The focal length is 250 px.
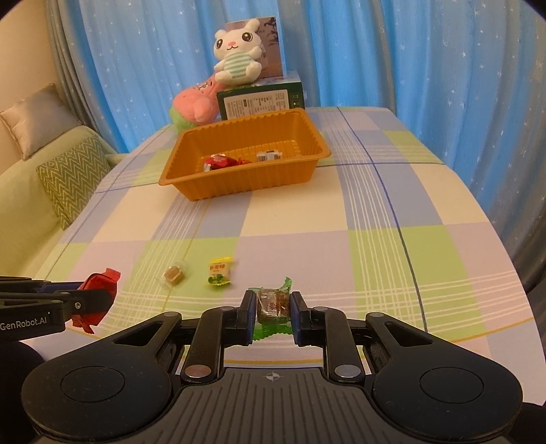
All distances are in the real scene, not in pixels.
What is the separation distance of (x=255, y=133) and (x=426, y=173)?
35.7 centimetres

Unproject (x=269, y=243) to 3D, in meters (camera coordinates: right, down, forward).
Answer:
(-0.004, 0.009, 0.334)

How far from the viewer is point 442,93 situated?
0.61 meters

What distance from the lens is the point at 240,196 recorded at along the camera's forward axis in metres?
0.42

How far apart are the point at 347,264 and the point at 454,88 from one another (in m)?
0.76

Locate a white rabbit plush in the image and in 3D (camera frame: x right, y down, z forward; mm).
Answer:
(236, 58), at (-86, -424, 498)

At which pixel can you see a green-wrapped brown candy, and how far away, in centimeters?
(272, 302), 13.1 centimeters

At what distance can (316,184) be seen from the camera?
41.6 centimetres

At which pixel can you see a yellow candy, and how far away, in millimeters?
(220, 271), 295 millimeters

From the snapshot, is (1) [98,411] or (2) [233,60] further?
(2) [233,60]

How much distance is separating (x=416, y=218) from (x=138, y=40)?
1.30 m

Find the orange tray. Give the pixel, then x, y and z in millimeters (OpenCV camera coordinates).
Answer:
[239, 185], at (-55, -82, 408)

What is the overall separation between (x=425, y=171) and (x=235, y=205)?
0.35 metres

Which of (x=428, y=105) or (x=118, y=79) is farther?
(x=118, y=79)

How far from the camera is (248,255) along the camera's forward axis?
324 millimetres

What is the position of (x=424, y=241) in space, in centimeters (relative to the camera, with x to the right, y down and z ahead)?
(20.0, 0.7, 29.6)

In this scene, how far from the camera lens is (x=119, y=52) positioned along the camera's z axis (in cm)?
86.2

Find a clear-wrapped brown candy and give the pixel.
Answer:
[174,275]

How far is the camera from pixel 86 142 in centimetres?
103.4

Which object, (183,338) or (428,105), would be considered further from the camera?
(428,105)

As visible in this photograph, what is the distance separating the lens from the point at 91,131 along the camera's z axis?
1.15m

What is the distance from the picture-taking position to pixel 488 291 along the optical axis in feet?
0.72
